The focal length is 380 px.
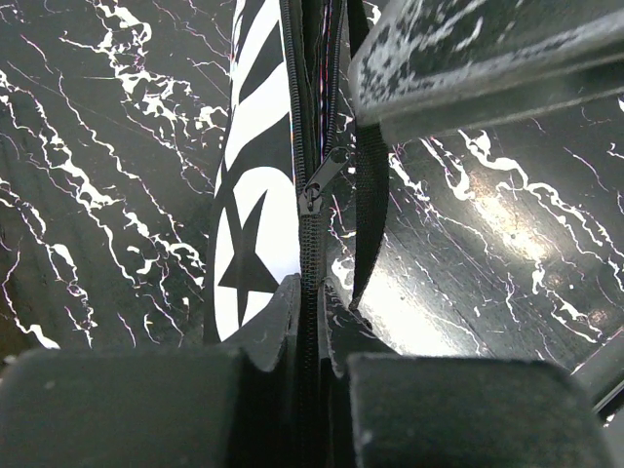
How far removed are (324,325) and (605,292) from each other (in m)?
0.340

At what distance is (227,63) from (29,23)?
0.205 meters

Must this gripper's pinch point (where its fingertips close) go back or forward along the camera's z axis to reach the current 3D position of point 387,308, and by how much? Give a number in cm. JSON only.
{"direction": "forward", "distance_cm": 18.1}

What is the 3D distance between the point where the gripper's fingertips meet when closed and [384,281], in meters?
0.196

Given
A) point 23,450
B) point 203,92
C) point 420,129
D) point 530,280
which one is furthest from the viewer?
point 203,92

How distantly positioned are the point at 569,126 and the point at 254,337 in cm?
38.6

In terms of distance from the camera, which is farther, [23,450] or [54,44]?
[54,44]

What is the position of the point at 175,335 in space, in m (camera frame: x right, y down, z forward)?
(-0.121, 0.086, 0.330)

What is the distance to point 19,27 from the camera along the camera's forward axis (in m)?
0.375

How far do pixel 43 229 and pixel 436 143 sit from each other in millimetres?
371

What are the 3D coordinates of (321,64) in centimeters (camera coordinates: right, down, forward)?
(0.3, -7.5, 16.5)

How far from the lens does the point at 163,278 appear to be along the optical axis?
0.337 meters

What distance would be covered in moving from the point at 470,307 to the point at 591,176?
166 millimetres

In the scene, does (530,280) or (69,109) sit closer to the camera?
(530,280)

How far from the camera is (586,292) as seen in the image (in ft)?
1.081

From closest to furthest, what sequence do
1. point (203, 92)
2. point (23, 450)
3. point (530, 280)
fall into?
point (23, 450), point (530, 280), point (203, 92)

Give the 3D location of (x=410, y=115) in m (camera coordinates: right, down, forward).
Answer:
(0.025, -0.032, 0.098)

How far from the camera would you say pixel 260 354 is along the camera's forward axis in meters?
0.076

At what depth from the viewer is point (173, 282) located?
337 mm

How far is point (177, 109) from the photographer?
36.0 cm

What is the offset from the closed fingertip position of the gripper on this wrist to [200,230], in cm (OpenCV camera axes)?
(-10.0, -2.6, 19.3)

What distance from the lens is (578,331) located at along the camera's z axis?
0.325 meters

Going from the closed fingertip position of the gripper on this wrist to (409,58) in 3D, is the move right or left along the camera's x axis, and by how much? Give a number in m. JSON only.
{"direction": "right", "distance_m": 0.025}

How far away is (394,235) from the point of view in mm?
339

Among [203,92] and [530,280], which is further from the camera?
[203,92]

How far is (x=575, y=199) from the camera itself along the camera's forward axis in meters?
0.341

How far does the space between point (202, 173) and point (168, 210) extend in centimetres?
4.6
